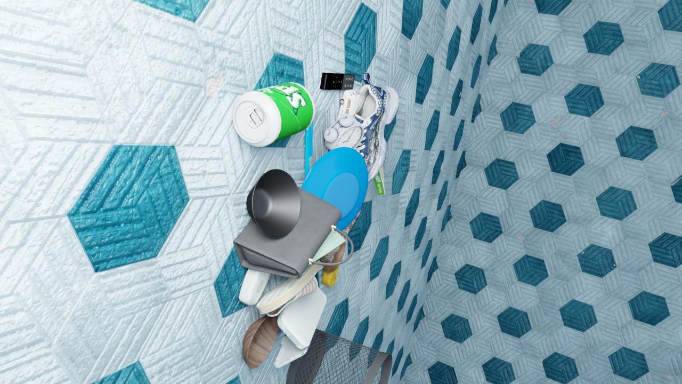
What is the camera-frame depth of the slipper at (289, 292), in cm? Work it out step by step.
Edge pixels: (259, 312), (322, 265)
Physical size across the line of sight ≈ 16.9 cm
Size in the image = √((322 − 259)² + (312 − 265)²) = 79 px
Focal length ≈ 490 px
Distance = focal length × physical size / size in the image = 490 × 16.9 / 79 = 104.8 cm
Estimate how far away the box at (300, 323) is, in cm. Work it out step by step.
Edge pixels: (316, 289), (286, 364)
Physical size across the line of sight ≈ 18.8 cm
Size in the image = √((316 − 286)² + (364 − 289)²) = 81 px
Distance = focal length × physical size / size in the image = 490 × 18.8 / 81 = 113.7 cm
